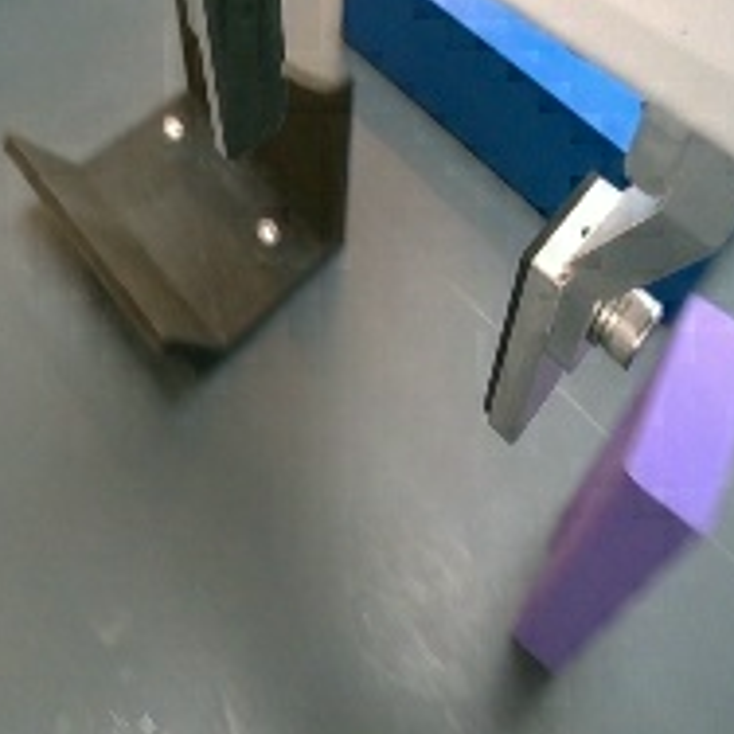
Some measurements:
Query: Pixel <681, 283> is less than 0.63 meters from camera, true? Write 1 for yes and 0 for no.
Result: 1
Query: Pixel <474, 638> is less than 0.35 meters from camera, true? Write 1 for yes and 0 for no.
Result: 1
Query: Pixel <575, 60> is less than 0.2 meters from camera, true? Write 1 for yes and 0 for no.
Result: 0
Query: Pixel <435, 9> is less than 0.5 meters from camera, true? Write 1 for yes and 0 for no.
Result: 1
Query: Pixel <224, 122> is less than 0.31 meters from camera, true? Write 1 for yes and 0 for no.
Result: 1
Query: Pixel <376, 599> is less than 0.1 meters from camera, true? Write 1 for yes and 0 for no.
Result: 0
